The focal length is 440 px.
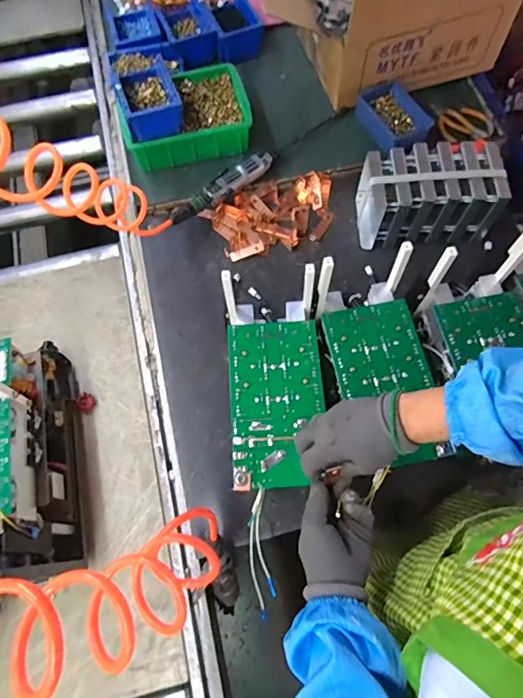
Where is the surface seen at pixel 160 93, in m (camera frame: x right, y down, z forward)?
(-0.195, -0.493, 0.857)

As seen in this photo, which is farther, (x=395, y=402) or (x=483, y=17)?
(x=483, y=17)

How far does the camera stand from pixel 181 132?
840mm

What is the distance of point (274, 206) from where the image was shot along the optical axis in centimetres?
87.4

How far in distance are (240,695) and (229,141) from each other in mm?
1399

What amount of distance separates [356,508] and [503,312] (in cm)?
34.9

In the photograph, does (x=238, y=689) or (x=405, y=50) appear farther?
(x=238, y=689)

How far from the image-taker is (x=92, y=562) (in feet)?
2.141

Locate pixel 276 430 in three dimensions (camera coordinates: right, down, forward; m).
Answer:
(0.020, 0.107, 0.578)

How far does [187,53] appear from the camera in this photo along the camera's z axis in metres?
0.964

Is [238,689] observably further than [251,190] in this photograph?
Yes

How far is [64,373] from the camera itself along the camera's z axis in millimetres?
749

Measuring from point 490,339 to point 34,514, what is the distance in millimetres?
652

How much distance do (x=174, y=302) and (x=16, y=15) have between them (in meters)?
0.970

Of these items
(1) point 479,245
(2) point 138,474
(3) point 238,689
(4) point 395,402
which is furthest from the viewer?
(3) point 238,689

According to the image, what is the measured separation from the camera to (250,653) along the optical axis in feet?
4.177

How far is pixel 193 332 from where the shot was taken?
78.3cm

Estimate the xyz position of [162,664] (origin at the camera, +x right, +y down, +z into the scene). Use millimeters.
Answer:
(-138, 437, 615)

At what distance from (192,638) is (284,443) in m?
0.314

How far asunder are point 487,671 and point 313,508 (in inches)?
11.41

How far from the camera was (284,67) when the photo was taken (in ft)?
3.374

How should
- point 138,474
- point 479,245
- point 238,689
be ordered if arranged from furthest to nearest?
point 238,689, point 479,245, point 138,474

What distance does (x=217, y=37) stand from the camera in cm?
95.5
